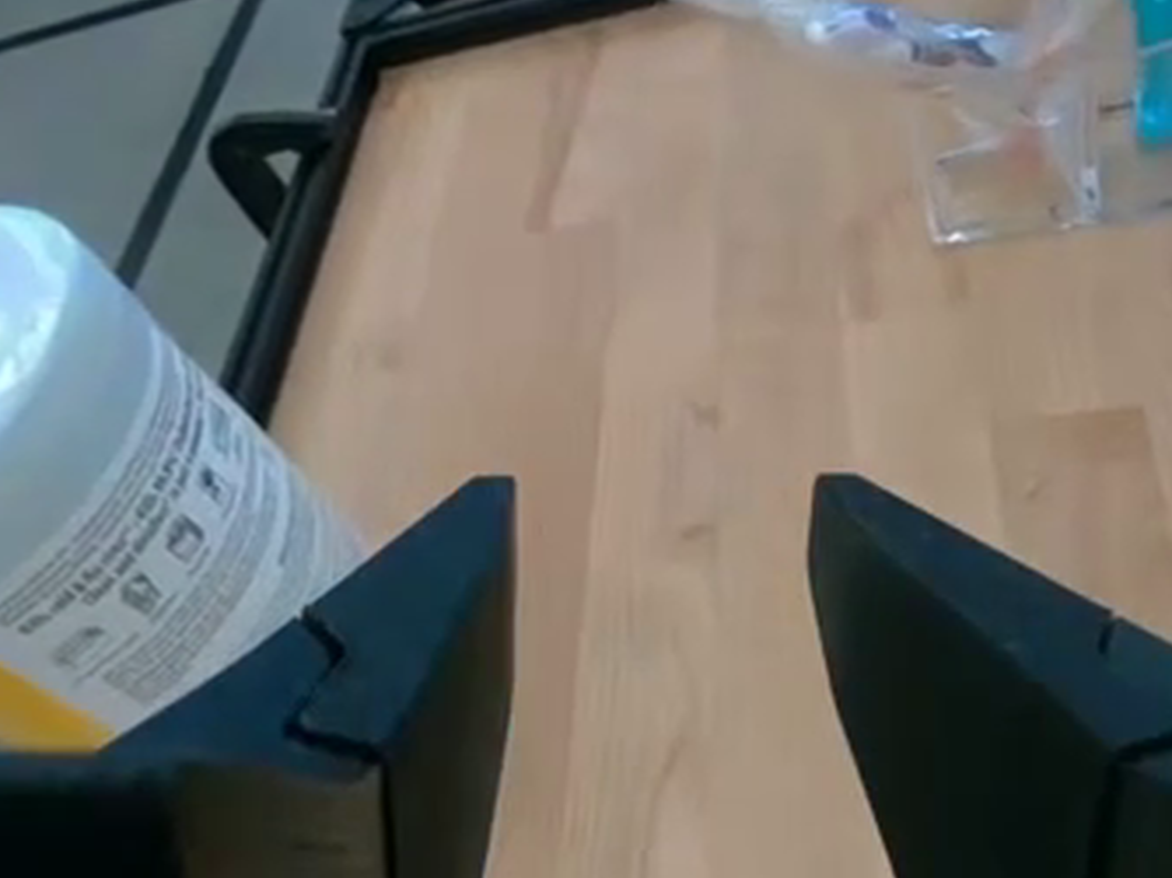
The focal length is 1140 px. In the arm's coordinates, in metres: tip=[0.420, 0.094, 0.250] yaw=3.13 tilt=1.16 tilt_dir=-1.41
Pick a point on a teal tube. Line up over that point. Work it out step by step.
Teal tube: at (1163, 8)
Going straight down, the gripper lands: below the picture
Error right in the picture ≈ 0.142 m
Error up in the picture ≈ 0.272 m
Picture right, in the arm's axes = (cos(yaw), sin(yaw)) = (cos(3.13), sin(3.13)) = (-1.000, 0.012)
Picture up, in the arm's axes = (-sin(yaw), cos(yaw)) = (-0.012, -1.000)
Move = error right × picture right + error up × picture up = 0.142 × (-1.000, 0.012) + 0.272 × (-0.012, -1.000) = (-0.145, -0.270) m
Goal = tip + move = (0.420, 0.094) + (-0.145, -0.270) = (0.275, -0.176) m
Distance to move = √((-0.145)² + (-0.270)²) = 0.306 m
Lined up before the move (within 0.02 m)? 0.306 ≥ 0.02, so no
